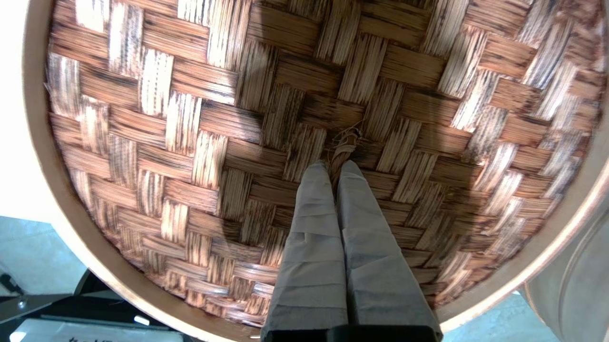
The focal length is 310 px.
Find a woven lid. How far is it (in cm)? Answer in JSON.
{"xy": [210, 90], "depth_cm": 12.7}
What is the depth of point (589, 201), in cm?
15.0
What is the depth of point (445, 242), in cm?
16.7
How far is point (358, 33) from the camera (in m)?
0.117
